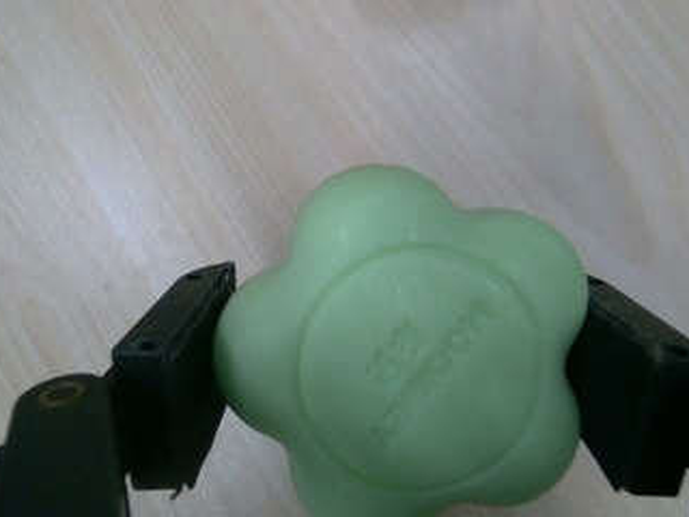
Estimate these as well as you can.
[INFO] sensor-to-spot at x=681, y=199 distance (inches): 5.7
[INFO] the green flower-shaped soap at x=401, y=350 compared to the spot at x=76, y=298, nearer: green flower-shaped soap at x=401, y=350
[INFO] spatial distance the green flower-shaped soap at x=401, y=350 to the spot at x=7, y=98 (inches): 6.2
